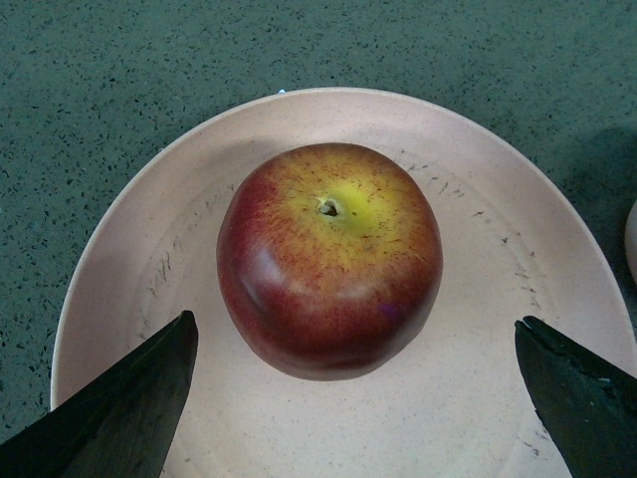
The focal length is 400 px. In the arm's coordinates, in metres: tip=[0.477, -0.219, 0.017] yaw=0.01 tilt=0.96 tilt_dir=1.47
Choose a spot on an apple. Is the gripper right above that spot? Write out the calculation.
Apple: pixel (330, 251)
Spot straight below the gripper: (346, 333)
Gap right in the image ≈ -0.006 m
Gap up in the image ≈ 0.021 m
Image right, in the arm's axes = (cos(yaw), sin(yaw)) = (cos(0.01), sin(0.01)) = (1.000, 0.010)
Image up, in the arm's axes = (-sin(yaw), cos(yaw)) = (-0.010, 1.000)
Move = gap right * image right + gap up * image up = -0.006 * (1.000, 0.010) + 0.021 * (-0.010, 1.000) = (-0.006, 0.021) m
New position = tip + move = (0.477, -0.219) + (-0.006, 0.021) = (0.471, -0.198) m
Distance to move = sqrt((-0.006)^2 + 0.021^2) = 0.022 m
Lined up (within 0.02 m)? 0.022 >= 0.02, so no
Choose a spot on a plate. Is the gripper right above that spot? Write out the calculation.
Plate: pixel (445, 410)
Spot straight below the gripper: (346, 333)
Gap right in the image ≈ 0.059 m
Gap up in the image ≈ -0.017 m
Image right, in the arm's axes = (cos(yaw), sin(yaw)) = (cos(0.01), sin(0.01)) = (1.000, 0.010)
Image up, in the arm's axes = (-sin(yaw), cos(yaw)) = (-0.010, 1.000)
Move = gap right * image right + gap up * image up = 0.059 * (1.000, 0.010) + (-0.017) * (-0.010, 1.000) = (0.059, -0.016) m
New position = tip + move = (0.477, -0.219) + (0.059, -0.016) = (0.536, -0.235) m
Distance to move = sqrt(0.059^2 + (-0.016)^2) = 0.061 m
Lined up (within 0.02 m)? 0.061 >= 0.02, so no
